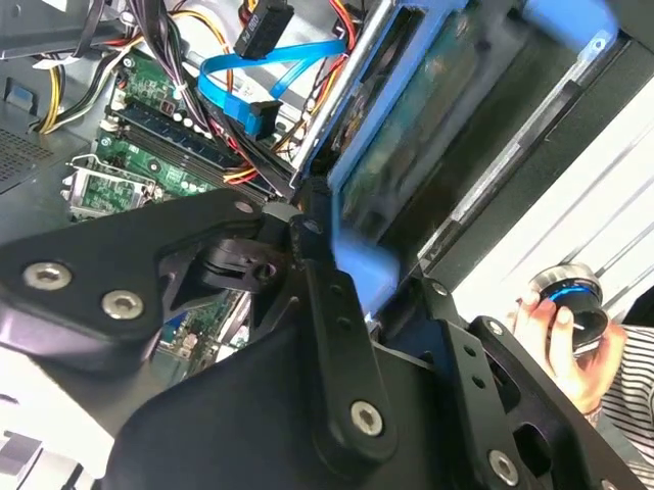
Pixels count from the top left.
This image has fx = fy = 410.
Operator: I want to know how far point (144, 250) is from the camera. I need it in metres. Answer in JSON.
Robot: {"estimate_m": 0.077}
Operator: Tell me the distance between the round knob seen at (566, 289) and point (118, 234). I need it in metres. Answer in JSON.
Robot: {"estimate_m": 0.418}
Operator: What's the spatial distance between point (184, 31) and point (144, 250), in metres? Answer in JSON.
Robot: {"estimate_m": 0.290}
